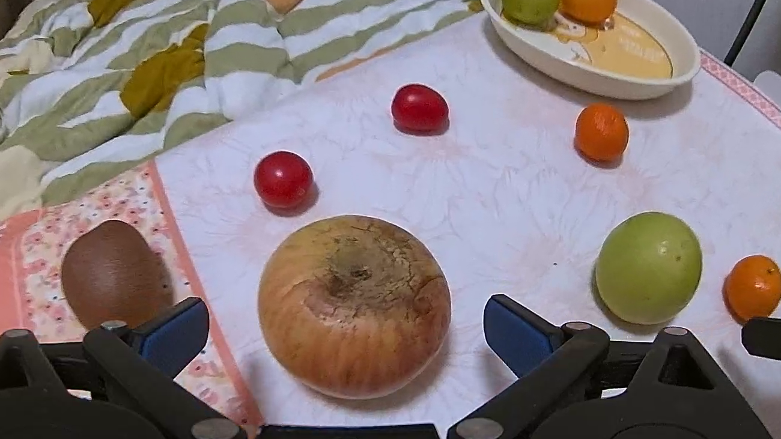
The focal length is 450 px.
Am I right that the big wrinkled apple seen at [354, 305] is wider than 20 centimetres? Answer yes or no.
no
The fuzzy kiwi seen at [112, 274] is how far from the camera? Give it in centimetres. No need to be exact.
The camera is 19 centimetres from the fuzzy kiwi seen at [112, 274].
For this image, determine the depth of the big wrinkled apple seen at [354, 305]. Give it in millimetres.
Close to 141 millimetres.
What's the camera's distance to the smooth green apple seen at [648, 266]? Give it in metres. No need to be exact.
Its depth is about 0.16 metres.
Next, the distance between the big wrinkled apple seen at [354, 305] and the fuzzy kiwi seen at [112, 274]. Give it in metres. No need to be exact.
It comes to 0.12 metres.
